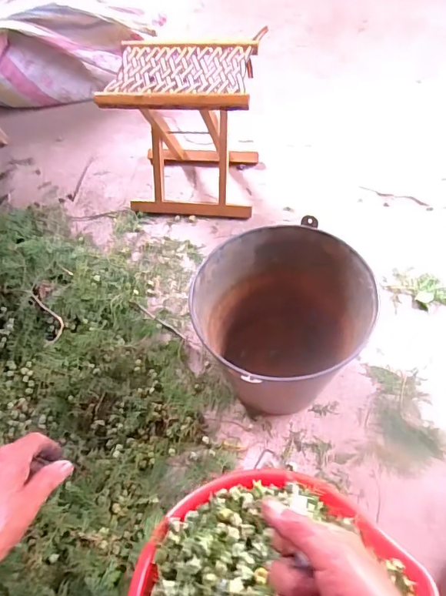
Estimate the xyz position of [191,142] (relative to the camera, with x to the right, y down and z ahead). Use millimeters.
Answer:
(-97, -469, 1341)

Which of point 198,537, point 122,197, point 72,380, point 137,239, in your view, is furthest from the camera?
point 122,197

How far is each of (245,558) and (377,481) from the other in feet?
1.388

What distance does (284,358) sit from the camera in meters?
0.907

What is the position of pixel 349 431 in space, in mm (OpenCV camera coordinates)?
(238, 251, 832)

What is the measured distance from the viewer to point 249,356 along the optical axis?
898 millimetres

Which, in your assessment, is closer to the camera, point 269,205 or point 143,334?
point 143,334

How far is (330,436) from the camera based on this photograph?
32.68 inches

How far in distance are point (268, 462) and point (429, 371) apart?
0.369 metres

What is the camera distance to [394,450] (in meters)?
0.805

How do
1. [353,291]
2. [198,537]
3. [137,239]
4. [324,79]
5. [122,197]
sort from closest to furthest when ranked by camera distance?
[198,537], [353,291], [137,239], [122,197], [324,79]

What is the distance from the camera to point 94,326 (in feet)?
3.143

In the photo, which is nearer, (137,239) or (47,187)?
(137,239)

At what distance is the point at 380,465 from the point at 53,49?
1580 mm

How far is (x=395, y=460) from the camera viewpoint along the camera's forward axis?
31.27 inches

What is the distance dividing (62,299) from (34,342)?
108mm

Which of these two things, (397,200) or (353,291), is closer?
(353,291)

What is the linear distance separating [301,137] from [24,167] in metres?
0.873

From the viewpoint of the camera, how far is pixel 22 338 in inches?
36.81

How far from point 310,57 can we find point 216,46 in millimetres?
817

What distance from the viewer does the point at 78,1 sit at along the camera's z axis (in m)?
1.414

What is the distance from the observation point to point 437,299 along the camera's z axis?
976 millimetres

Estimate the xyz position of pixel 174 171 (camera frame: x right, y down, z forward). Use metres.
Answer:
(-0.139, -0.365, 1.278)
